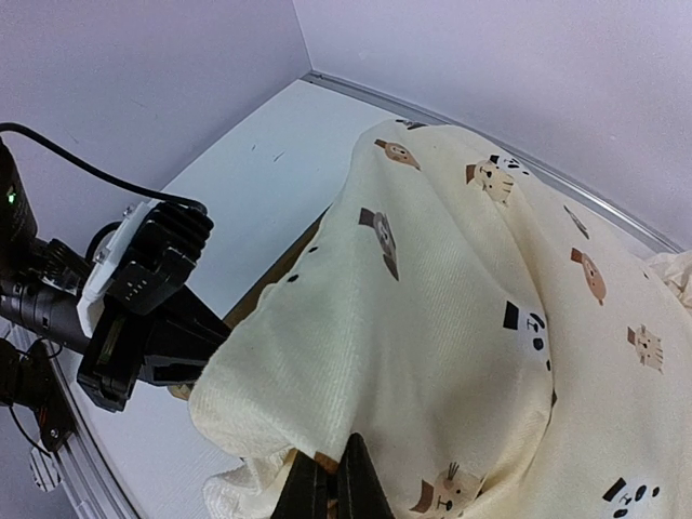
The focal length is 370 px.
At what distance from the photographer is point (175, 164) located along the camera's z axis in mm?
657

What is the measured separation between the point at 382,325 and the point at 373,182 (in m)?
0.078

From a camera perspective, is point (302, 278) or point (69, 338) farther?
point (69, 338)

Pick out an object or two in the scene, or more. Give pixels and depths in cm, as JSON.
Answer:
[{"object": "cover", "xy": [454, 292], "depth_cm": 15.7}]

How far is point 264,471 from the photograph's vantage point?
9.4 cm

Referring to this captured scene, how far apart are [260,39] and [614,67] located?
0.621 metres

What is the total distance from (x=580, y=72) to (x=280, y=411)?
501 mm

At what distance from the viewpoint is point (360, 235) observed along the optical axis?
128mm

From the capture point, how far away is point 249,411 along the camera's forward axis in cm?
8.3

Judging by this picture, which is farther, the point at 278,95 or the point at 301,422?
the point at 278,95

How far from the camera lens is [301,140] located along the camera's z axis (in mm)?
616

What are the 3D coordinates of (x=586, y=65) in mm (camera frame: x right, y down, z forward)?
(305, -240, 344)

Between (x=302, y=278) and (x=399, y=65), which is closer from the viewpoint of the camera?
(x=302, y=278)

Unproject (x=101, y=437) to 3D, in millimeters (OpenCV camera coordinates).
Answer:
(-336, 250, 410)

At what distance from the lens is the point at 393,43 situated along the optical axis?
55.5cm

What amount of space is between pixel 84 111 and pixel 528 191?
0.614m

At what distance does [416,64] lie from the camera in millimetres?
555

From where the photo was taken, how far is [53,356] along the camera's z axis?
0.484m
